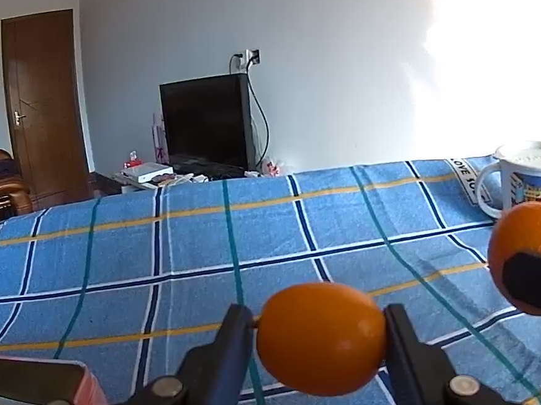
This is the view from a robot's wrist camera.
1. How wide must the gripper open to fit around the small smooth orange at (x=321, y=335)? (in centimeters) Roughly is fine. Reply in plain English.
In reality, the small smooth orange at (x=321, y=335) is 4 centimeters wide.
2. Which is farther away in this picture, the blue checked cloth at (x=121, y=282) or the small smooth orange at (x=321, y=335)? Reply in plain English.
Measured from the camera, the farther of the blue checked cloth at (x=121, y=282) and the small smooth orange at (x=321, y=335) is the blue checked cloth.
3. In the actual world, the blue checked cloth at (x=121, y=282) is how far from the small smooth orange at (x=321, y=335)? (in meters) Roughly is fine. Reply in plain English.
A string stretched from the blue checked cloth at (x=121, y=282) to the small smooth orange at (x=321, y=335) would measure 0.30 meters.
